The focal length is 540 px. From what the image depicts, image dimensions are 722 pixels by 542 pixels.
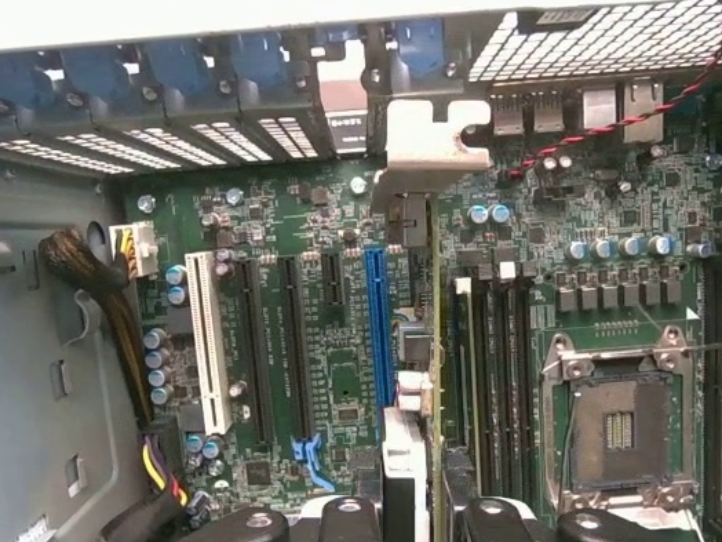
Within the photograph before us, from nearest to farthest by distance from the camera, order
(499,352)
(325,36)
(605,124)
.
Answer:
(325,36)
(605,124)
(499,352)

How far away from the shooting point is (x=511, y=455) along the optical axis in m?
0.261

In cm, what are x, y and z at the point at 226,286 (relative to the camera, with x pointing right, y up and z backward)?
(-6.4, -0.7, -26.1)

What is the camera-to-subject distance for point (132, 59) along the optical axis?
144 millimetres

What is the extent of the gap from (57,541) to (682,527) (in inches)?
10.89

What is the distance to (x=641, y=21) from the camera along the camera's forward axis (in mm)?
163

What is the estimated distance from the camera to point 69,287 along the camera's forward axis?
0.219 metres

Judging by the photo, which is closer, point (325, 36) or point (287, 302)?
point (325, 36)

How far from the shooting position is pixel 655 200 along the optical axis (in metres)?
0.257

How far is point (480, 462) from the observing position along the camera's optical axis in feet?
0.854

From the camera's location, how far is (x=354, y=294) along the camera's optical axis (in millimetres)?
261

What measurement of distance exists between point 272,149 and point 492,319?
0.127 metres

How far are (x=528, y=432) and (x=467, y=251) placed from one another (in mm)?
94

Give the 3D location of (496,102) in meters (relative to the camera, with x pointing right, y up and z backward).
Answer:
(0.059, 0.073, -0.239)

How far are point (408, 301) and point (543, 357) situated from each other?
0.072 m

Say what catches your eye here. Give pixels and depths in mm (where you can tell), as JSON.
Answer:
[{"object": "gpu", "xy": [412, 378]}, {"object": "motherboard", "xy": [339, 378], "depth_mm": 264}]

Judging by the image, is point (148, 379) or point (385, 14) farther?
point (148, 379)

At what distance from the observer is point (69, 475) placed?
0.678 ft
